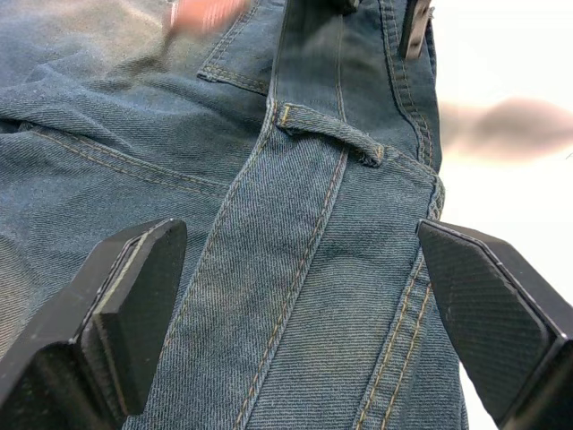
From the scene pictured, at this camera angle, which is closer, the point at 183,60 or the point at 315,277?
the point at 315,277

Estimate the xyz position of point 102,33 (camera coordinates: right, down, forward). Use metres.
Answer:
(-0.133, -0.131, 0.255)

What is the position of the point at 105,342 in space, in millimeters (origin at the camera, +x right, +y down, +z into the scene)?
(-31, 22, 60)

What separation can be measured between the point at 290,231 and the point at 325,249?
0.058ft

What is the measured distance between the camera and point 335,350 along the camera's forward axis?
0.451ft

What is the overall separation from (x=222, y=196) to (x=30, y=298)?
0.093 meters

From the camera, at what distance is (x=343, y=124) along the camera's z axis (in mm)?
188

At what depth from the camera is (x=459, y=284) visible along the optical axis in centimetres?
8.1

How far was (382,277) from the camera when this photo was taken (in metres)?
0.152

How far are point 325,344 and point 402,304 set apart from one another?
36 mm

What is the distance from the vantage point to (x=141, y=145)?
186 millimetres

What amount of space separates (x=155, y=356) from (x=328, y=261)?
0.093m

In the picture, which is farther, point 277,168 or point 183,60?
point 183,60

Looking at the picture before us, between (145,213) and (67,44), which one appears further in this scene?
(67,44)

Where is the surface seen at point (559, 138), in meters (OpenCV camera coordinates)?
(0.199, -0.055, 0.252)

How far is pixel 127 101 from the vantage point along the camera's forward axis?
0.673 ft

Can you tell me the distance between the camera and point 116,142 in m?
0.186

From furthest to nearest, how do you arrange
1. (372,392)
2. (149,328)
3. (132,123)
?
(132,123) → (372,392) → (149,328)

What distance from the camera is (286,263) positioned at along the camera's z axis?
0.495 ft

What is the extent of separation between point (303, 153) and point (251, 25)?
143 mm

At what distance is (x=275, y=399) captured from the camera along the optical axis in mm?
128

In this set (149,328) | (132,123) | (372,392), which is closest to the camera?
(149,328)

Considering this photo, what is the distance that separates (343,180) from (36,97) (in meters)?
0.178
